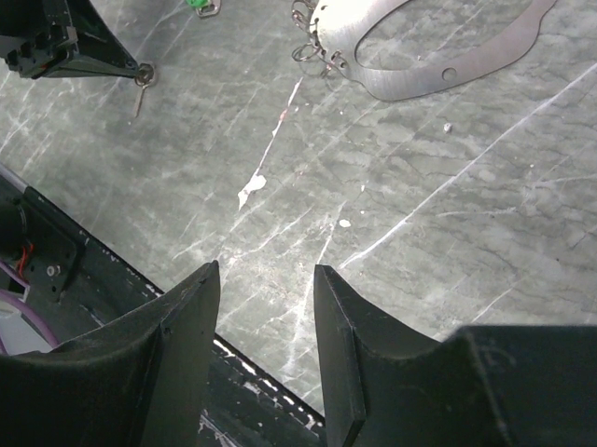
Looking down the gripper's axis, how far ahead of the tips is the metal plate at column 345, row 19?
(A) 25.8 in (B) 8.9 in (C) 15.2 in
(B) 8.9 in
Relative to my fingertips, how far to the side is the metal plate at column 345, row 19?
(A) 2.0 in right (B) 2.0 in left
(A) 2.0 in right
